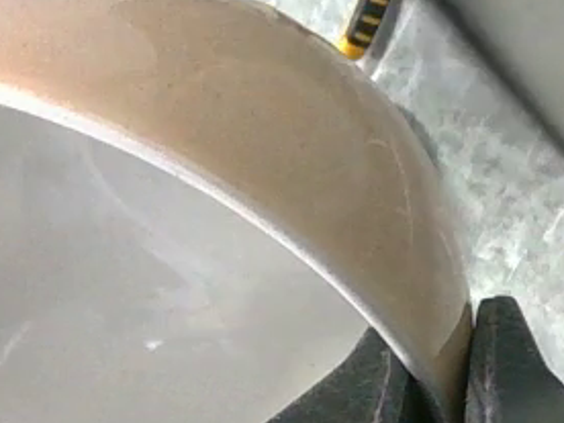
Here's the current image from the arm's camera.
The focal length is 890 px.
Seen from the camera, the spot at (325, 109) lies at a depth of 11.2 centimetres.
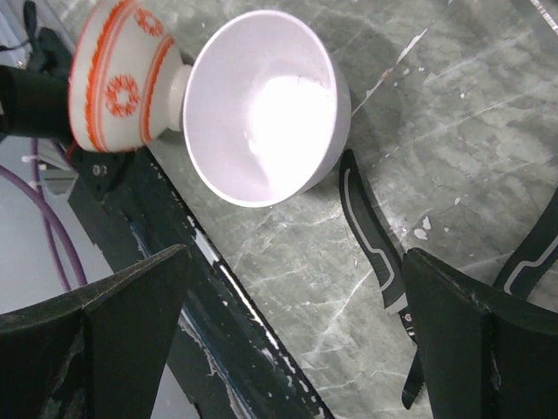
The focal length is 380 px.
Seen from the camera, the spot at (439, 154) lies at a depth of 21.1 centimetres.
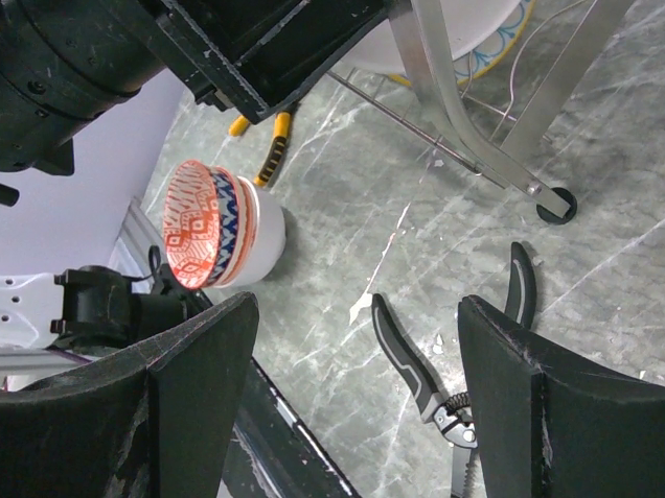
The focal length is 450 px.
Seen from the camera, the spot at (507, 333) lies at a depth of 10.1 centimetres.
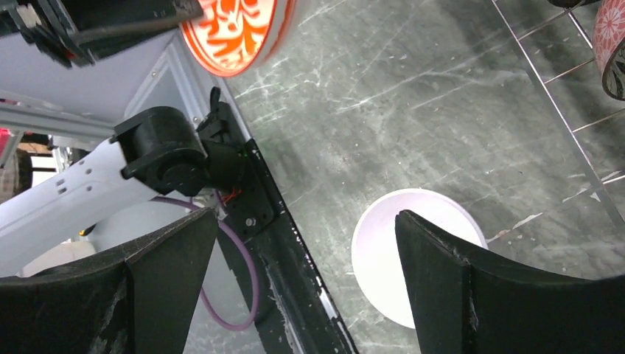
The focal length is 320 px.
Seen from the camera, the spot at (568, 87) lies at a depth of 25.3 centimetres.
